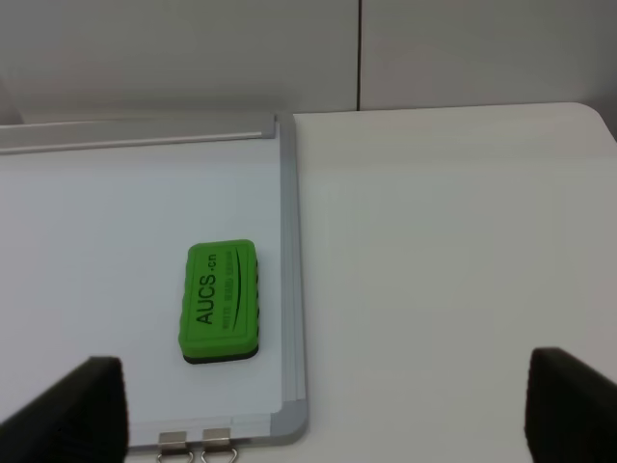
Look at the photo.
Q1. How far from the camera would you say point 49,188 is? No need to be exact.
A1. 583 mm.

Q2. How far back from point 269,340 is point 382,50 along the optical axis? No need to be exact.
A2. 188 mm.

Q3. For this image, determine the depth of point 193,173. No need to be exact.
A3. 589 mm.

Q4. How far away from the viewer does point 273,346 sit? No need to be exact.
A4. 445 mm.

